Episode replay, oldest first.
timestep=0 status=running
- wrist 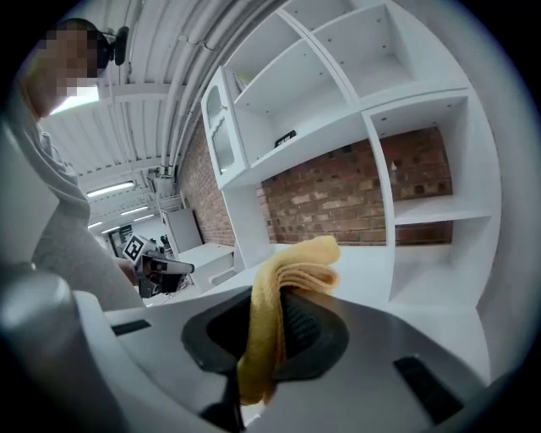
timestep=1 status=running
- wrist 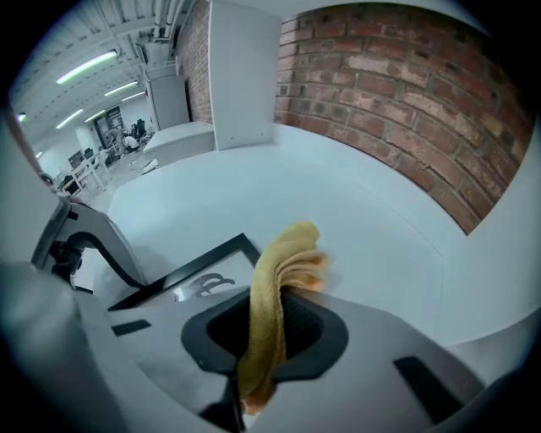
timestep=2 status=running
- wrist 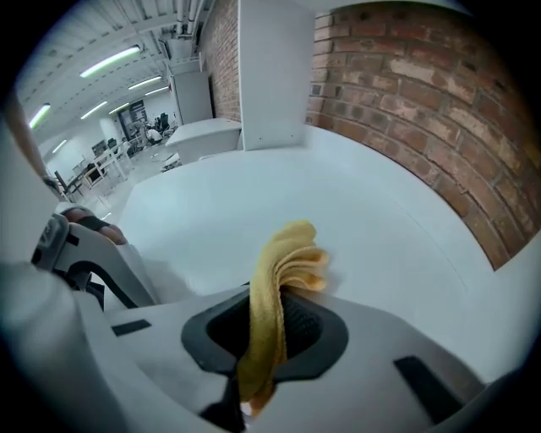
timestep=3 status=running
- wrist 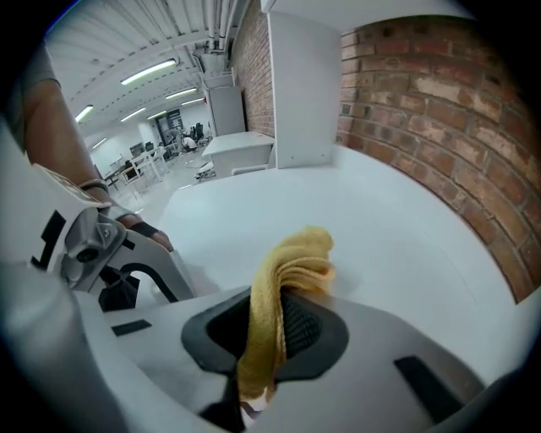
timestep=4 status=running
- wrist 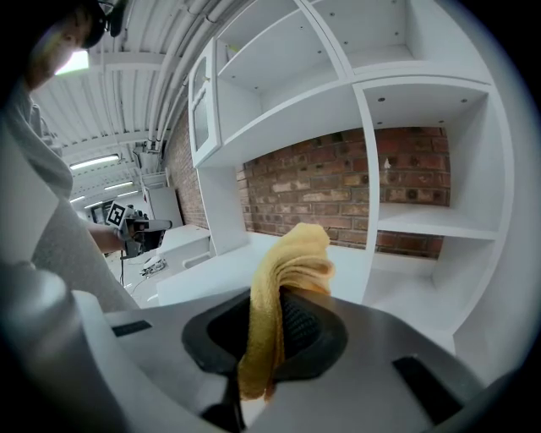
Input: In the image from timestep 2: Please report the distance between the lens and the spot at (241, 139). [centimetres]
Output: 76.0 centimetres.
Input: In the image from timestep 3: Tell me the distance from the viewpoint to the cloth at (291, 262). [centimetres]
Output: 9.9 centimetres.
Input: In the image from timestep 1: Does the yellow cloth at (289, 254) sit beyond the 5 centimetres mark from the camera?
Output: Yes.
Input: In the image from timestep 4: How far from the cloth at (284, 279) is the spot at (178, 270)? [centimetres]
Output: 130.2 centimetres.
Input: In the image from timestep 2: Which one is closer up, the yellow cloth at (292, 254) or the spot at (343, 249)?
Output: The yellow cloth at (292, 254).
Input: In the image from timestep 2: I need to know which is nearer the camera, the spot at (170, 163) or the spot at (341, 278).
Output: The spot at (341, 278).
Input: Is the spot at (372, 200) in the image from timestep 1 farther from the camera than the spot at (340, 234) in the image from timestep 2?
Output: Yes.
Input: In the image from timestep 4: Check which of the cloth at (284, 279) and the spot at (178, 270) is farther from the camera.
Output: The spot at (178, 270).
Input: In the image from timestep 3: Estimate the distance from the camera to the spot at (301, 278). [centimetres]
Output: 10.0 centimetres.
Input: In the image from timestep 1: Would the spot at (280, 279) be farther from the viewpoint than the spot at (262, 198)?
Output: No.
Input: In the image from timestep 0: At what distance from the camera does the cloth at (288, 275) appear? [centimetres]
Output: 9.9 centimetres.
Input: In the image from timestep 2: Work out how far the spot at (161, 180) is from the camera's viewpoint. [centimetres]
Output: 27.1 centimetres.
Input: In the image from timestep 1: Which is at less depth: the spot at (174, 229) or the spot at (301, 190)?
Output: The spot at (174, 229).
